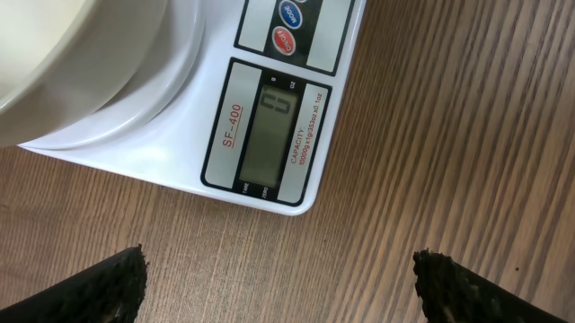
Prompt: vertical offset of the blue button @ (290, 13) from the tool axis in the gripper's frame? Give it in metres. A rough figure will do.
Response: Move the gripper 0.08 m up.

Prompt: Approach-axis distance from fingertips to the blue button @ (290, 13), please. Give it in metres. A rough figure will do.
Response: 0.10 m from the fingertips.

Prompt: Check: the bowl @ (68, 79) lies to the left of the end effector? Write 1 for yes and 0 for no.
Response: 1

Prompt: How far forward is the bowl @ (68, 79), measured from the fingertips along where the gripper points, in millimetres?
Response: 15 mm from the fingertips.

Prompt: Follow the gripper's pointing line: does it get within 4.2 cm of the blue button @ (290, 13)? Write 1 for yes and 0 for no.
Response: 0

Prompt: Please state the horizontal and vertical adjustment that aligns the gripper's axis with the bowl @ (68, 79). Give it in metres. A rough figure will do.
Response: Go 0.06 m left and 0.06 m up.

